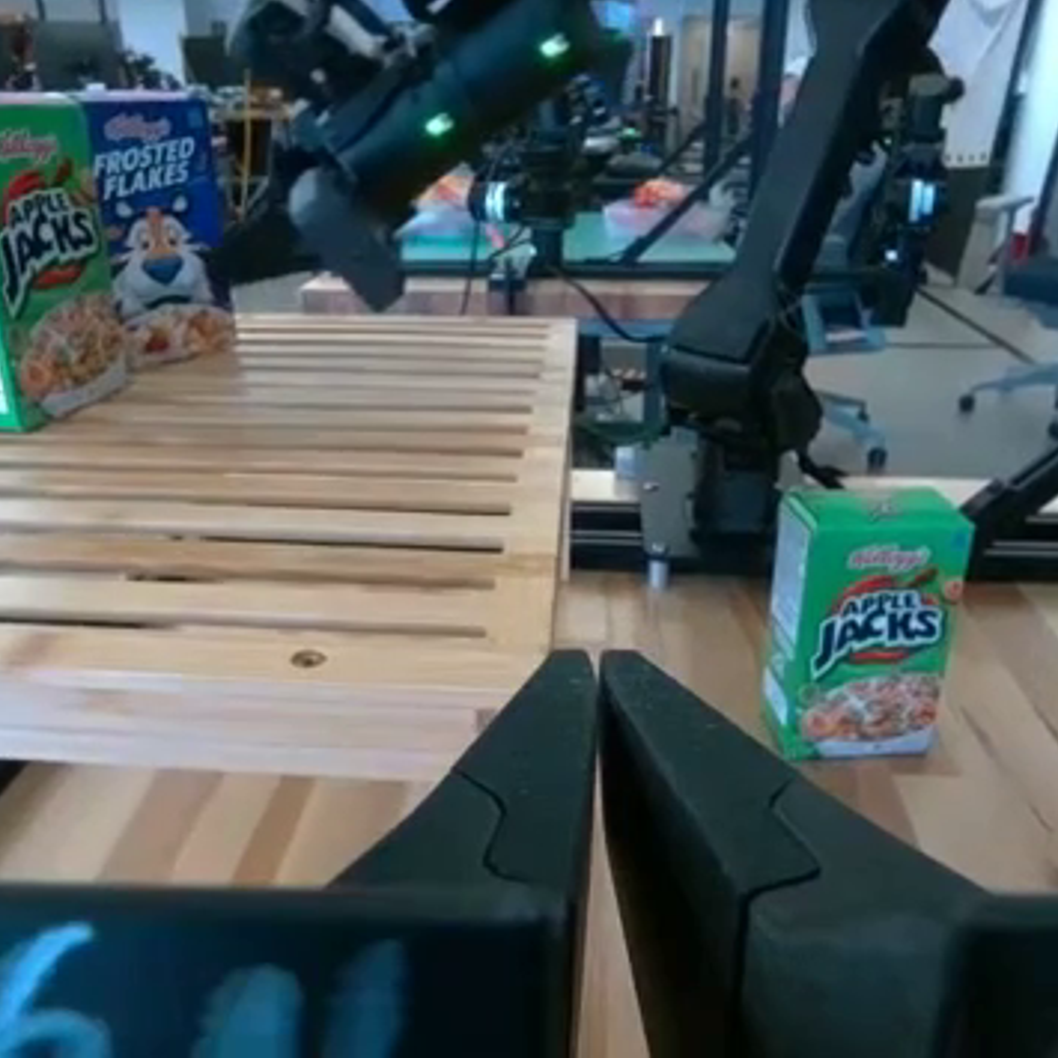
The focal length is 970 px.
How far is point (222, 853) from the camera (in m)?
0.41
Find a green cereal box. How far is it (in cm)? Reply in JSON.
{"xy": [871, 546], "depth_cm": 41.9}
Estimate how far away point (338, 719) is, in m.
0.22
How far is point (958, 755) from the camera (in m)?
0.46
